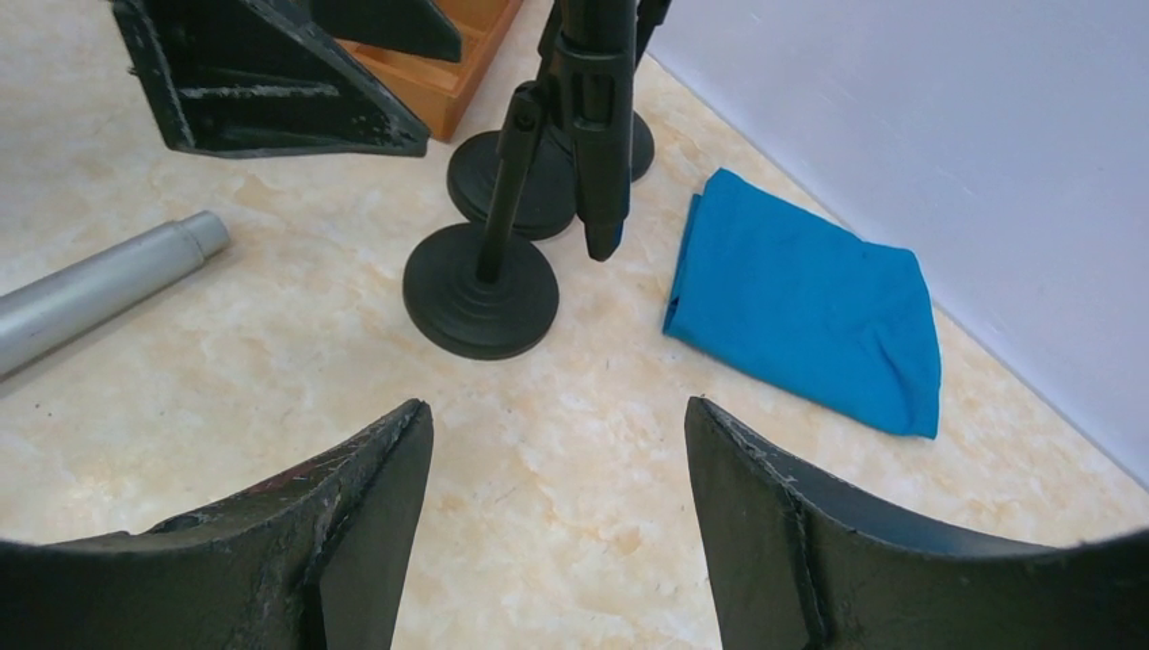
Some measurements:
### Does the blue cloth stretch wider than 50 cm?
Nope.

